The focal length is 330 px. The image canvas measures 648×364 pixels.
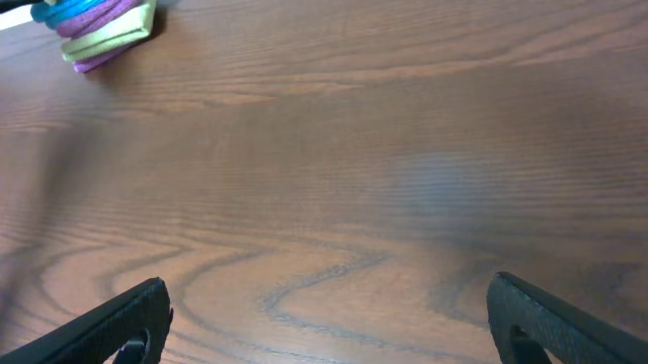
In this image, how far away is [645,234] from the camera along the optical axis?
0.694ft

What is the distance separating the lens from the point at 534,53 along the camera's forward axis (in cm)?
29.7

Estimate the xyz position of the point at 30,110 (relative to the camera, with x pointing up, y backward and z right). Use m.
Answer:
(0.121, -0.562, -0.501)

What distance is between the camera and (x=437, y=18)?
0.354m

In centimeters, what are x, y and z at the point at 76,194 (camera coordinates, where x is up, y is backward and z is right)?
(-1.8, -41.8, -31.4)

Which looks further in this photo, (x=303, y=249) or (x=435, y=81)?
(x=435, y=81)

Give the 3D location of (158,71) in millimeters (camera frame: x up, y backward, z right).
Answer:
(163, -486, -242)

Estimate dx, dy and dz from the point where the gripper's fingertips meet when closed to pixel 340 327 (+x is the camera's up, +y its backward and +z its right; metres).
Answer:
(-0.075, -0.150, 0.015)

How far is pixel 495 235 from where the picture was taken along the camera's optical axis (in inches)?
9.44

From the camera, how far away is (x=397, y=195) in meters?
0.278

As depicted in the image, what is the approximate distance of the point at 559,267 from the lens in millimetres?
218

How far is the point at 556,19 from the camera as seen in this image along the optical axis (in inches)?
12.03

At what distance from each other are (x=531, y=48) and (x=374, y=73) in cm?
14.6

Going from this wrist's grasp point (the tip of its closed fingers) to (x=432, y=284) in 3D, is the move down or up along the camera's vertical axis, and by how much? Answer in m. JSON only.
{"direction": "down", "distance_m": 0.041}

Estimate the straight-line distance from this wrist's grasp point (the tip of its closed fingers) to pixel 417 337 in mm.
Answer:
165

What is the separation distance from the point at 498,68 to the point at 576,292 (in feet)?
0.655

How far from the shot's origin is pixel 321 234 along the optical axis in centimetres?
28.4

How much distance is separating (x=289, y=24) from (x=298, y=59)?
0.239 feet

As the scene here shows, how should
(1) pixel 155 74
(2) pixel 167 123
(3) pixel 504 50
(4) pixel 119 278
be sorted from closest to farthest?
(3) pixel 504 50
(4) pixel 119 278
(2) pixel 167 123
(1) pixel 155 74

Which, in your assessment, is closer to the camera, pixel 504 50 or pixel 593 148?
pixel 593 148

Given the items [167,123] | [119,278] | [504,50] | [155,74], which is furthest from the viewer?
[155,74]

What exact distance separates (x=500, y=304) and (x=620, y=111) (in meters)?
0.262

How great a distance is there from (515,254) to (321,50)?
29.7 cm

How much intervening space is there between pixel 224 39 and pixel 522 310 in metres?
0.492

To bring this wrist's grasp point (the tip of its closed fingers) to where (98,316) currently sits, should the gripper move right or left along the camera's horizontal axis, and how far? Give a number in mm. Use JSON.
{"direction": "left", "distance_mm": 49}

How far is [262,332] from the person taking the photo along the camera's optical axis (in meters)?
0.262

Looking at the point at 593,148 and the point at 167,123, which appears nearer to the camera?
the point at 593,148
